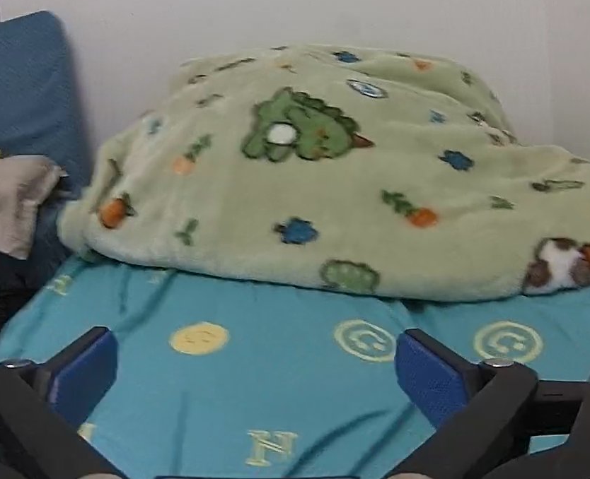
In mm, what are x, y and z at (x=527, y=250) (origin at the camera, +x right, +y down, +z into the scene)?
(275, 16, 581)

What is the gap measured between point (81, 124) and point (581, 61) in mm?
1235

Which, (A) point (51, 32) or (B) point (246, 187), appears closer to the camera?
(B) point (246, 187)

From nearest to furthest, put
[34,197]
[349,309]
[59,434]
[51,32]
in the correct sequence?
[59,434], [349,309], [34,197], [51,32]

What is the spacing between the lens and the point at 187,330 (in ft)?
1.95

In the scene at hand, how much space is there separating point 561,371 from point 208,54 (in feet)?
3.52

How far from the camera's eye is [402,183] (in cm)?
71.3

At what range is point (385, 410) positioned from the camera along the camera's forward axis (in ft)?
1.45

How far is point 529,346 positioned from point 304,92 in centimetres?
54.2

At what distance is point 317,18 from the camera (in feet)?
3.87

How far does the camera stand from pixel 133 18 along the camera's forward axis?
47.19 inches

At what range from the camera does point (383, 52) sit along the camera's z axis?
3.668ft

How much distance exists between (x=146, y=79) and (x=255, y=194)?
703 millimetres

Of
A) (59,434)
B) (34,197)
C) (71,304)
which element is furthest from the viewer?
(34,197)

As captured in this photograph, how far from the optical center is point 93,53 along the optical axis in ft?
4.05

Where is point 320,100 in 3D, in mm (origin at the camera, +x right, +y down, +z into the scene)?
(43, -222, 826)

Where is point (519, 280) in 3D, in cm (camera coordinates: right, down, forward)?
(25.9, 4.9, 57.0)

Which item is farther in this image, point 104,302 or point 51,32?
point 51,32

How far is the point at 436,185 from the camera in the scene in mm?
713

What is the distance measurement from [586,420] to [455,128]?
82.3 cm

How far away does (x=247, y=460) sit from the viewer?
1.299 feet

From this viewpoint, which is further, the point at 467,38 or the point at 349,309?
the point at 467,38

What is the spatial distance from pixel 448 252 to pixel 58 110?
3.415 feet
